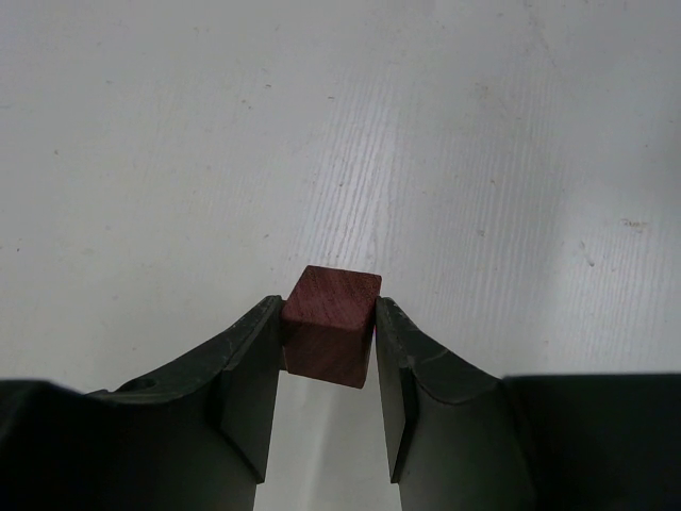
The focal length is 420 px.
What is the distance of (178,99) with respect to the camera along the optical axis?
0.928ft

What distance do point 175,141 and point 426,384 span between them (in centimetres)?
26.4

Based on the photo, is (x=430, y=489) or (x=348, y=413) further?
(x=348, y=413)

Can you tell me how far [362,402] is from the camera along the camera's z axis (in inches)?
9.42

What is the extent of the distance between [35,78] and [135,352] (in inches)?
8.47

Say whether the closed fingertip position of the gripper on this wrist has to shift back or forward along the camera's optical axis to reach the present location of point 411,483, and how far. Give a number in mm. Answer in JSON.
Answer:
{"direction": "back", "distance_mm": 75}

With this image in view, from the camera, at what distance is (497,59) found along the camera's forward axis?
0.855ft

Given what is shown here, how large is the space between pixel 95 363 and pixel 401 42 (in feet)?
0.937

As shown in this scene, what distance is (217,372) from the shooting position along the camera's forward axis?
82mm

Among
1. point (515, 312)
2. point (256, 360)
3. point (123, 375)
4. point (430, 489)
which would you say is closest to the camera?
point (430, 489)

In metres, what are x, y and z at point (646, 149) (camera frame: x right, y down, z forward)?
(0.178, -0.066, 0.242)

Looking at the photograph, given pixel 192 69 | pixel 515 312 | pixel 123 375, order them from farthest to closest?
1. pixel 192 69
2. pixel 123 375
3. pixel 515 312

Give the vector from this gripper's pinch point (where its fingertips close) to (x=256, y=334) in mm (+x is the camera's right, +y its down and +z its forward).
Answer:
(-16, 2, -44)

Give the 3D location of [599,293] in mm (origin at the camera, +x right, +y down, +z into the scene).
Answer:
(145, 18, 233)

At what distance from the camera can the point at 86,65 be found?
29.5cm

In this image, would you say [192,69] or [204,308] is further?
[192,69]

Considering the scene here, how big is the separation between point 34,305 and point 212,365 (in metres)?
0.258

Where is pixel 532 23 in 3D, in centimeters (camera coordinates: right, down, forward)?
(12.0, -15.1, 26.1)

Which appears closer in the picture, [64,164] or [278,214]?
[278,214]

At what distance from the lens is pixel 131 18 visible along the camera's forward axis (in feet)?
0.975

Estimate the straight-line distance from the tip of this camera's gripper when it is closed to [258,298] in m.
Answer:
0.116

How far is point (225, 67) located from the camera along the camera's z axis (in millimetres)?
283

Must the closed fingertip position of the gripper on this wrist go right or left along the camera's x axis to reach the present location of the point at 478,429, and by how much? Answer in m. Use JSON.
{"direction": "right", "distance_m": 0.020}

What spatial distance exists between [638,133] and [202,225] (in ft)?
0.890

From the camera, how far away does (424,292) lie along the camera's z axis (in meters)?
0.245

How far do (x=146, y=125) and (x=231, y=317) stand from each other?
14.6cm

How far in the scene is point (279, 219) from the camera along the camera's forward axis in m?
0.262
